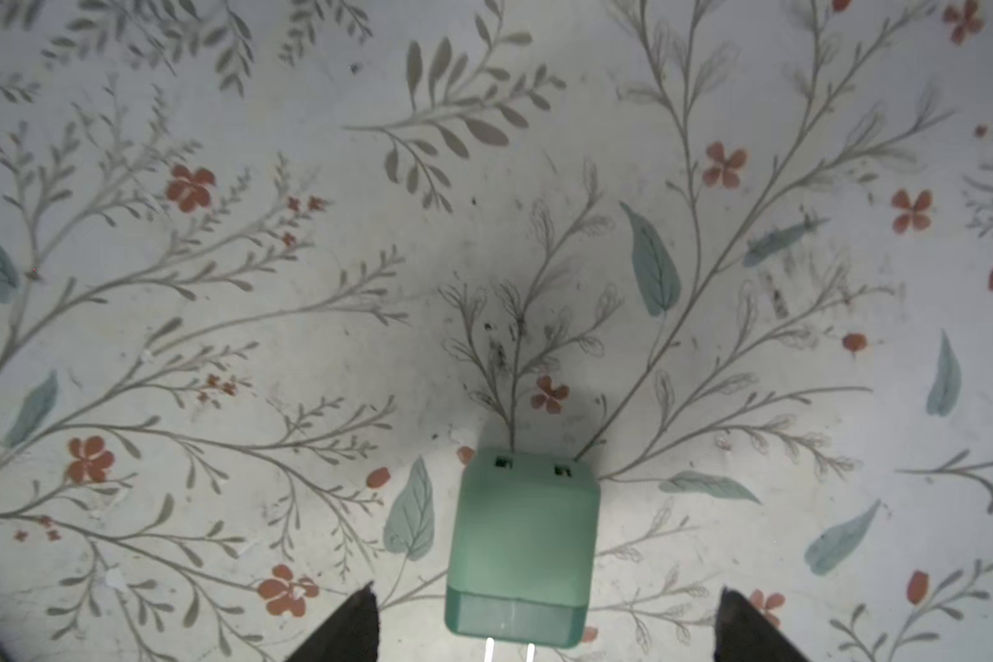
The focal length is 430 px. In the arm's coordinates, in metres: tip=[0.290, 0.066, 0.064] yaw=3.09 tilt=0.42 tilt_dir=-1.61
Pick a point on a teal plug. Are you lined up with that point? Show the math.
Teal plug: pixel (521, 566)
Spot straight below the gripper: (543, 561)
Gap right in the picture ≈ -0.006 m
Gap up in the picture ≈ -0.001 m
Picture right, in the arm's axes = (cos(yaw), sin(yaw)) = (cos(3.09), sin(3.09)) = (-0.999, 0.052)
Picture up, in the arm's axes = (-sin(yaw), cos(yaw)) = (-0.052, -0.999)
Move = gap right * picture right + gap up * picture up = -0.006 * (-0.999, 0.052) + (-0.001) * (-0.052, -0.999) = (0.006, 0.001) m
Goal = tip + move = (0.290, 0.066) + (0.006, 0.001) = (0.296, 0.067) m
Distance to move = sqrt(0.006^2 + 0.001^2) = 0.006 m
Lined up (within 0.02 m)? 0.006 < 0.02, so yes
